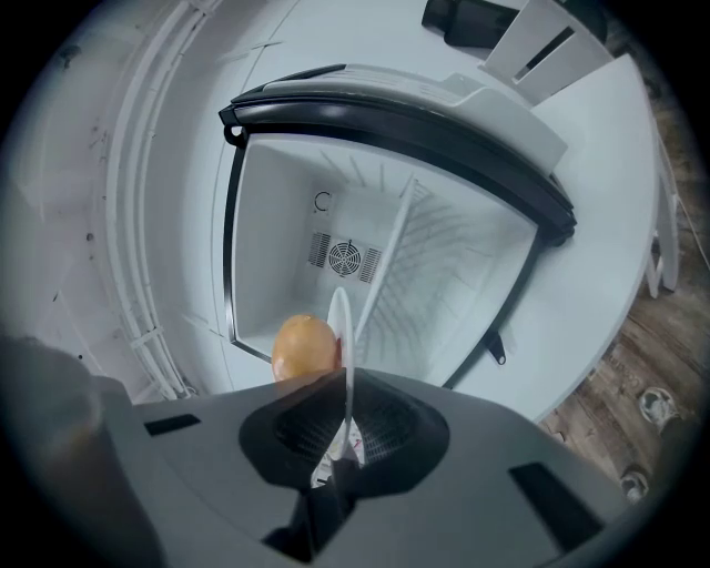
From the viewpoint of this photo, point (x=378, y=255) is 41 centimeters away.
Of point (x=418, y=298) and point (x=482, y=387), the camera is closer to point (x=482, y=387).
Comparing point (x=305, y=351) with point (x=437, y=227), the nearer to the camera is point (x=305, y=351).
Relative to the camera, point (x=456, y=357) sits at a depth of 25 centimeters.
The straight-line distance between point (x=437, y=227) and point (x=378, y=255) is 16 centimeters.
